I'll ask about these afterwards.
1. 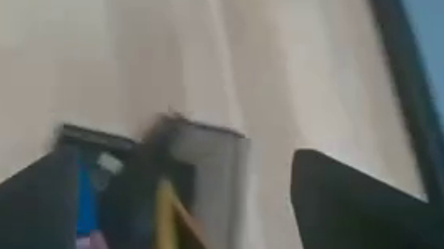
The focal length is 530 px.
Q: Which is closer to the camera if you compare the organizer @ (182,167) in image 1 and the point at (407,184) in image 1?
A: the organizer @ (182,167) in image 1
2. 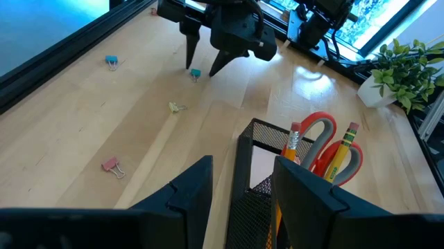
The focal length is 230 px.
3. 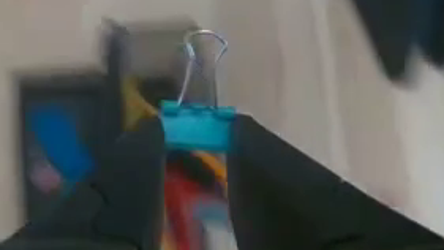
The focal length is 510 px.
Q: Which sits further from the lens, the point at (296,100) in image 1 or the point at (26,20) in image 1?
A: the point at (296,100) in image 1
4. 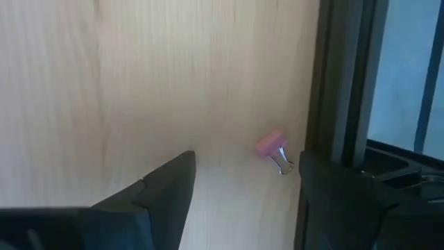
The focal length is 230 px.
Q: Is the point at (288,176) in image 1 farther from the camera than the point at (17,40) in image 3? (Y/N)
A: Y
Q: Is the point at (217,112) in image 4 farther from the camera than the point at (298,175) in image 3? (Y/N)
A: Y
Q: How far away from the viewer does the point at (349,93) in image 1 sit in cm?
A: 45.7cm
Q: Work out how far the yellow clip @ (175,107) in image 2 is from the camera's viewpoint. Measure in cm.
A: 32.3cm
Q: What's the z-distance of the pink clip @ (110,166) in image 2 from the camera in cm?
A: 24.2cm
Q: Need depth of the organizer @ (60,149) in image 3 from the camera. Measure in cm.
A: 32.9cm
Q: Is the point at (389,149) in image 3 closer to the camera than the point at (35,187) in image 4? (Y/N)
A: N
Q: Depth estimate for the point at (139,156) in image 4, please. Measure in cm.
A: 10.1cm
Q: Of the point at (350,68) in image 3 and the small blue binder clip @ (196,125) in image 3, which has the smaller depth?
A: the small blue binder clip @ (196,125) in image 3
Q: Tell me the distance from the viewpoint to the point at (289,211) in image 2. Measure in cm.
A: 8.6cm
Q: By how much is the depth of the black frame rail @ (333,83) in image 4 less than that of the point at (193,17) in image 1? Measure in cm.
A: 31.9cm
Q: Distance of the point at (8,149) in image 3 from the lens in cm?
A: 32.1cm
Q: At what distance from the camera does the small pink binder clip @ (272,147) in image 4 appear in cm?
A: 10.9cm
